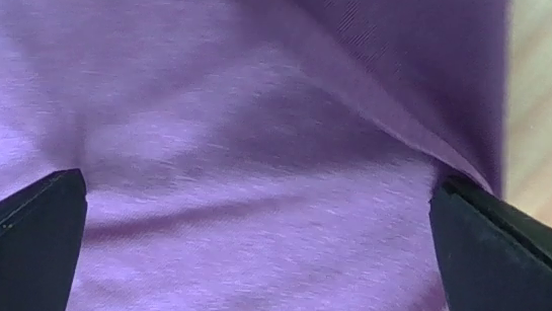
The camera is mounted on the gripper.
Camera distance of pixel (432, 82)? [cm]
13.9

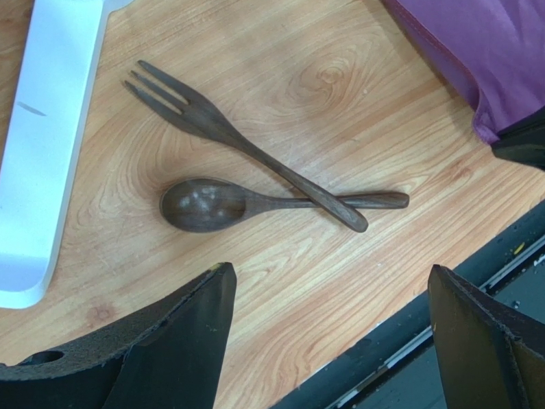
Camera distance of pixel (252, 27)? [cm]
27.6

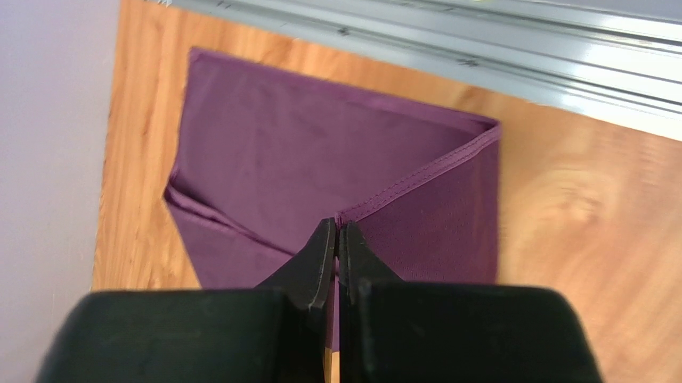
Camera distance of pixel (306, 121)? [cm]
30.2

